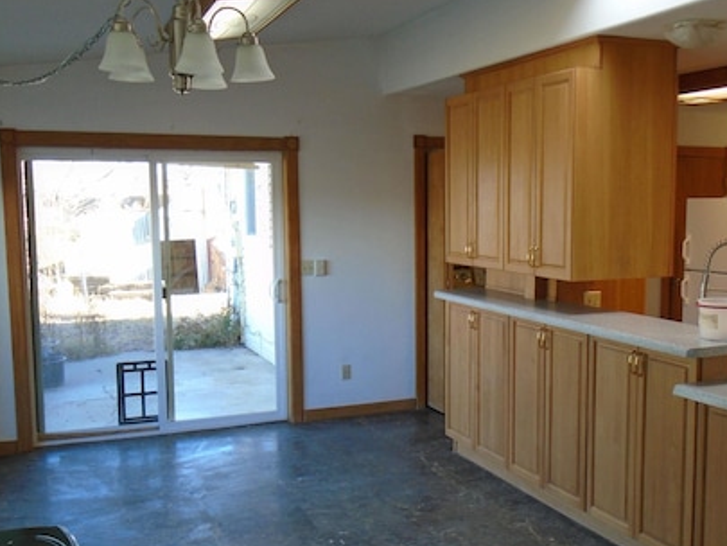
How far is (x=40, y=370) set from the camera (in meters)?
5.75

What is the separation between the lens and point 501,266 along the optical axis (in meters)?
4.70

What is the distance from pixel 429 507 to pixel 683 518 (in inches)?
56.9

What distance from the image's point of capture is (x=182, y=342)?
5.99 metres

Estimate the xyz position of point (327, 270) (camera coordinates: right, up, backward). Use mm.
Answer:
(-257, 18, -6226)

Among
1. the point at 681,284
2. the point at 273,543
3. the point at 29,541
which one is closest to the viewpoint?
the point at 29,541

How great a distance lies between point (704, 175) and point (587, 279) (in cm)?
301

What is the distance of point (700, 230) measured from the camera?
19.3 ft

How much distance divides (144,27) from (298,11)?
0.85 meters

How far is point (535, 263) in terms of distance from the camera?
171 inches

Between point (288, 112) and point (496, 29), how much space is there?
1.93 meters

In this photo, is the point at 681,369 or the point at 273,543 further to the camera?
the point at 273,543

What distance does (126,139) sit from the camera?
18.6 feet

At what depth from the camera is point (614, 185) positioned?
159 inches

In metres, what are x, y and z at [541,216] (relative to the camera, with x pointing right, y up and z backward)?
(0.91, 0.29, -4.28)

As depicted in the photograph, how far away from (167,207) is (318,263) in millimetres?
1111

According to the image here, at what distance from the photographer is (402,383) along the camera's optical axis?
648 centimetres

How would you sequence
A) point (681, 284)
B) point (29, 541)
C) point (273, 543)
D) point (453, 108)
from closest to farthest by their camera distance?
point (29, 541) < point (273, 543) < point (453, 108) < point (681, 284)

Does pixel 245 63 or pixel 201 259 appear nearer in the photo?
pixel 245 63

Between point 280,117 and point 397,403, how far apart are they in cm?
229

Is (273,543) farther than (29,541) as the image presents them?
Yes

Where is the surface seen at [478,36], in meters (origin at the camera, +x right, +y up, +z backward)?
(0.65, 1.33, -4.79)

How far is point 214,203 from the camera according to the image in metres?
6.04
